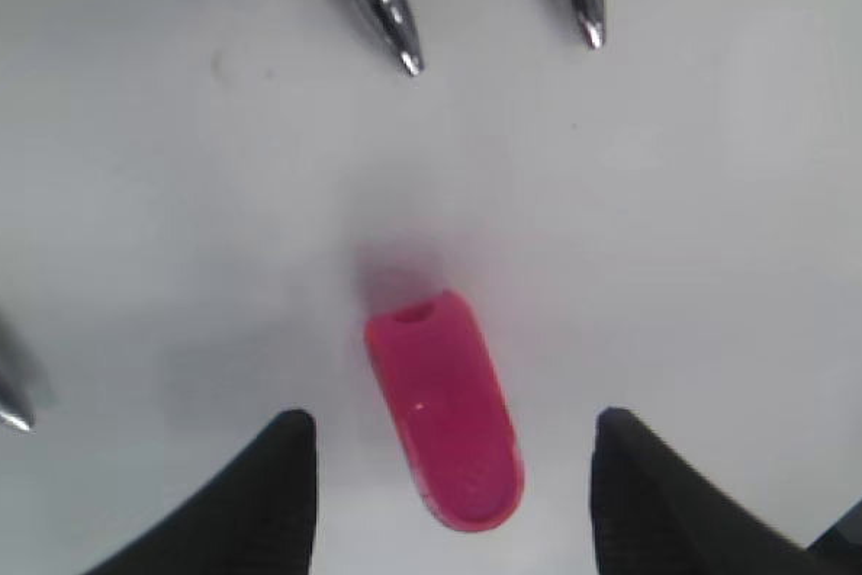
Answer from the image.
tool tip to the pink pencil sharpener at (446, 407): 1.1 cm
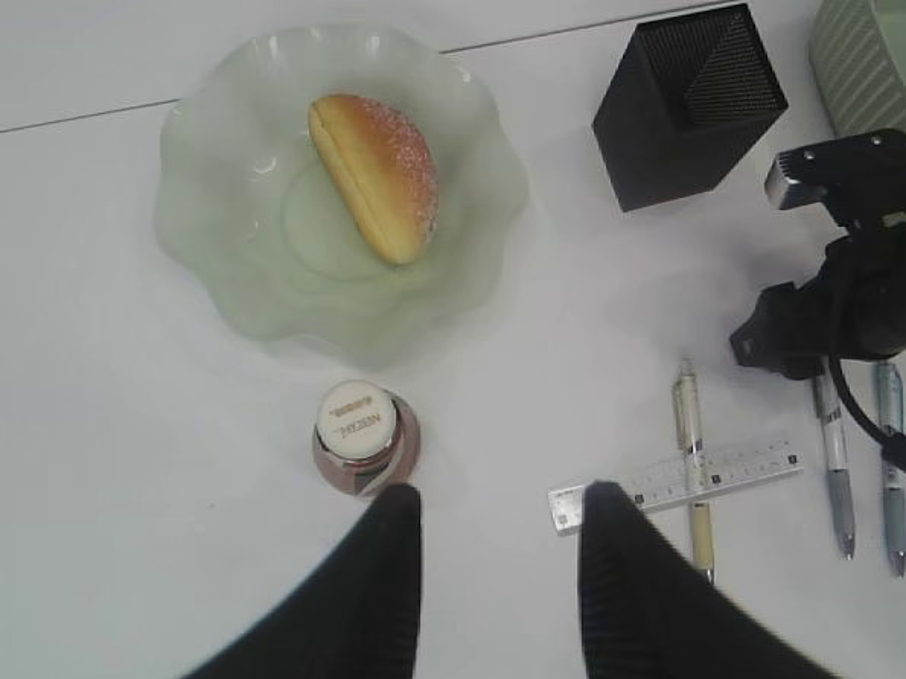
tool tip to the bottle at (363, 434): 19.5 cm
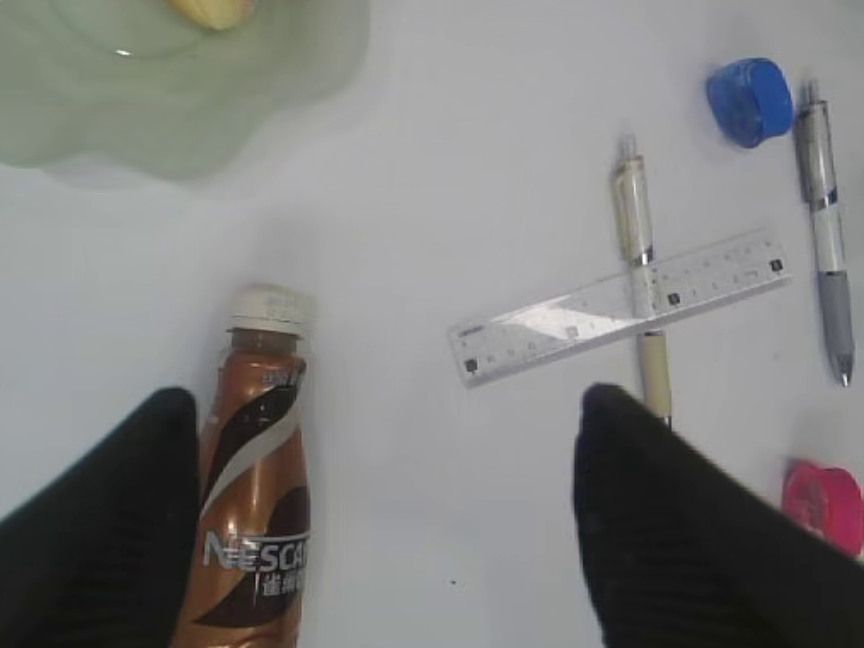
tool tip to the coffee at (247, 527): 22.6 cm
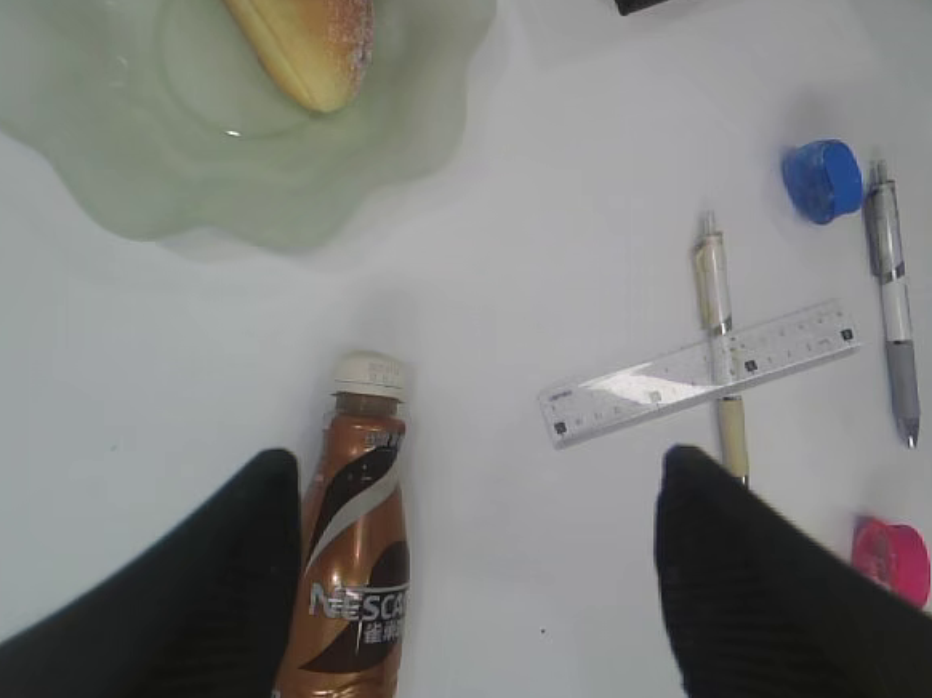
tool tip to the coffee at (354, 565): 22.5 cm
